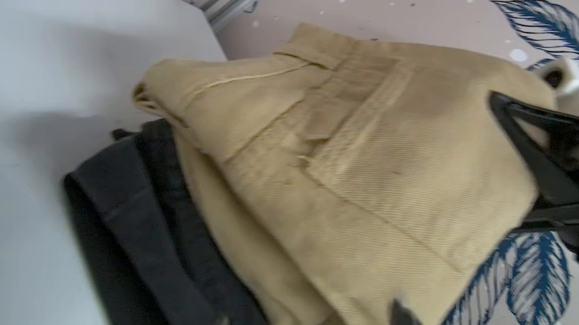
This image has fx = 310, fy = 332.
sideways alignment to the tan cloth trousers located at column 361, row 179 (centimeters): right 2.7
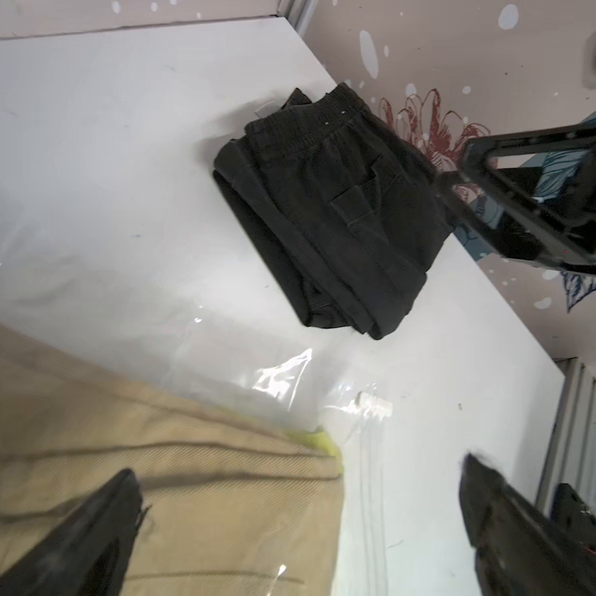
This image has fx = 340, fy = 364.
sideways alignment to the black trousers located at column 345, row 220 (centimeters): right 4.7
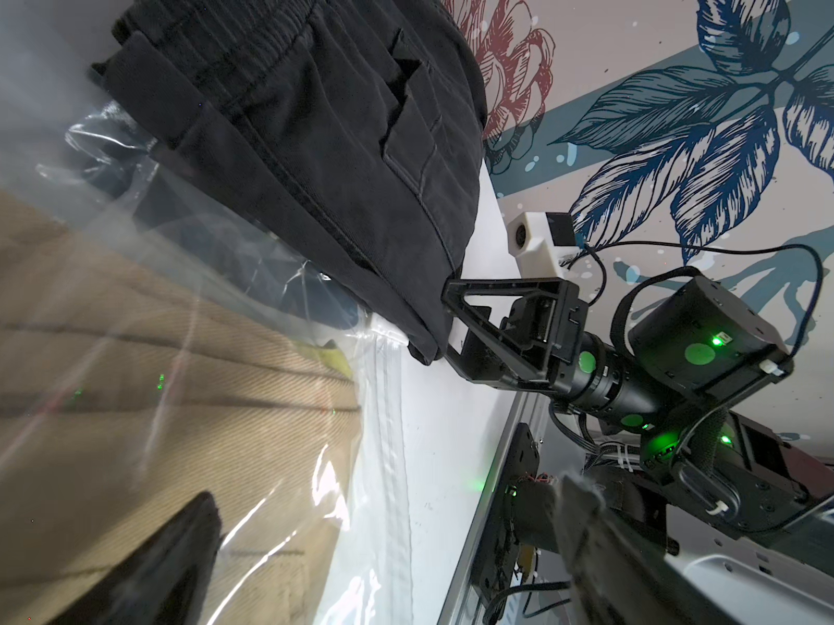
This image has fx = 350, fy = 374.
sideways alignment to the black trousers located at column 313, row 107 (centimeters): left 3.7
